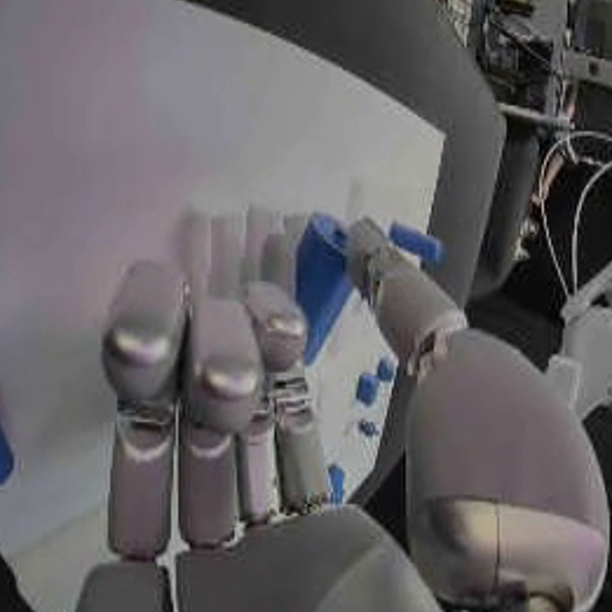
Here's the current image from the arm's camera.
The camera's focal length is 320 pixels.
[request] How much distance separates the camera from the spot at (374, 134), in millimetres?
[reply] 200 millimetres
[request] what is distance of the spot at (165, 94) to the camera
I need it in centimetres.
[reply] 10.0 centimetres
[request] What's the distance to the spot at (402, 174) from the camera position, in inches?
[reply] 9.6 inches
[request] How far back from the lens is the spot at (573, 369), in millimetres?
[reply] 237 millimetres
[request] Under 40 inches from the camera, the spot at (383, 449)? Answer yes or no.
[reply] yes
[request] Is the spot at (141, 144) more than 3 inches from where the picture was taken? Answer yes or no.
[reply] yes
